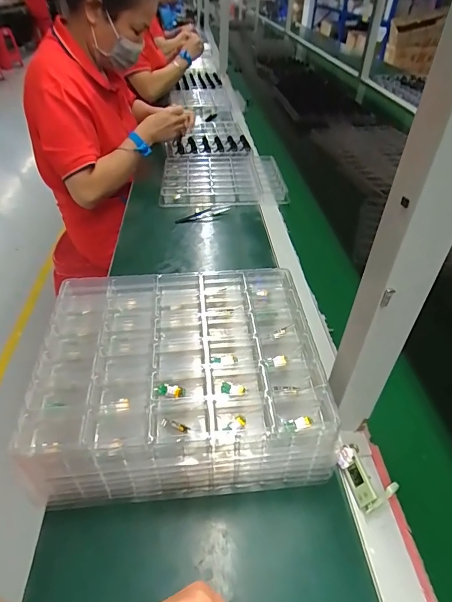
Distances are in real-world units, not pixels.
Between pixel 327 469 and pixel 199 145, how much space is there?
3.075 ft

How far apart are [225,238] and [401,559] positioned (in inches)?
22.36

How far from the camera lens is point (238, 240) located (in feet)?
2.460

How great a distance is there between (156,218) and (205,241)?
0.567ft

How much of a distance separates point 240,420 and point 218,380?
0.053m

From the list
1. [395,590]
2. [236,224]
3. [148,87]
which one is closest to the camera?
[395,590]

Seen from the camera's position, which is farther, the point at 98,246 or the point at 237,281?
the point at 98,246

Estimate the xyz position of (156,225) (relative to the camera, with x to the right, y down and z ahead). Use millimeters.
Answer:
(-150, -165, 844)

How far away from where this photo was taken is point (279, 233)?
2.443 ft

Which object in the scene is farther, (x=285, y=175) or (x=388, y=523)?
(x=285, y=175)

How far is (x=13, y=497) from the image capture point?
52.24 inches

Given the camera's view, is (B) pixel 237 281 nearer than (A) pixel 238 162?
Yes

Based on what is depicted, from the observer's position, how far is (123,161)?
0.919m

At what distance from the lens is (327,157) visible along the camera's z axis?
1.168 m

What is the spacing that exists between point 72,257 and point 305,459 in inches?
37.04

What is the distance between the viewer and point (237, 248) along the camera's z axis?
28.78 inches

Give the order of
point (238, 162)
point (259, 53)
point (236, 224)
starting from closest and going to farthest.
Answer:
point (236, 224), point (238, 162), point (259, 53)

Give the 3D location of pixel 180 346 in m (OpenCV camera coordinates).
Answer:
(-0.051, 0.051, 0.433)

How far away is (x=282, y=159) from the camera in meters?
1.108

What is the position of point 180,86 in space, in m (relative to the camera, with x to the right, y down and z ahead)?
(-0.179, -0.833, 1.508)

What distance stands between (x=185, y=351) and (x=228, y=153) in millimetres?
761

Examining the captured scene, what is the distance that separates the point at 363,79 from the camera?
1.824 metres

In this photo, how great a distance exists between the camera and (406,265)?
29.6cm
